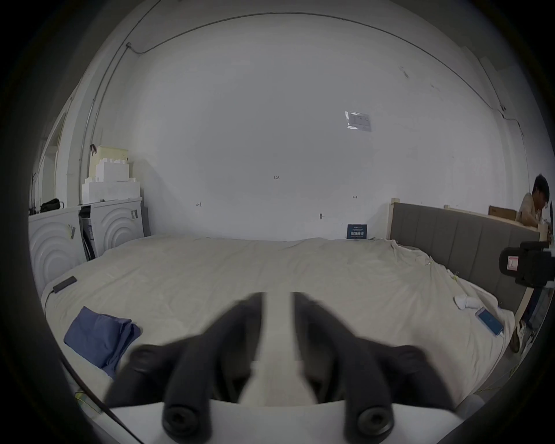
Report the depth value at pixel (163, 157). 1190 millimetres
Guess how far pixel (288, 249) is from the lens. 966 millimetres
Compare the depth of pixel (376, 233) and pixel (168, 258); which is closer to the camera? pixel (168, 258)
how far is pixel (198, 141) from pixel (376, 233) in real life 1678 millimetres
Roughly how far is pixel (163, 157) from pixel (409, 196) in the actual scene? 2249 millimetres
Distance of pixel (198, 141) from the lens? 1157 millimetres
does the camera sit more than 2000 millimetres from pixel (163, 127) no
